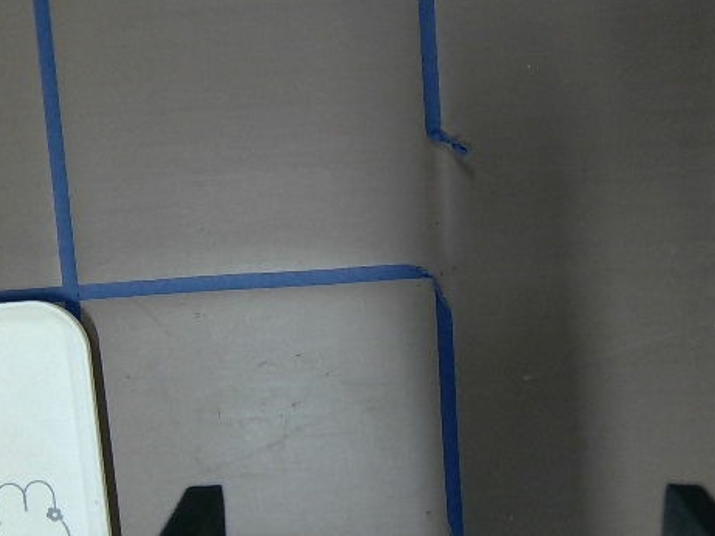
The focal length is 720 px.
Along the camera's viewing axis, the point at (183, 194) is 46.6cm out.
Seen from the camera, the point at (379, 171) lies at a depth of 45.5cm.
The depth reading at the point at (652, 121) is 44.0cm.
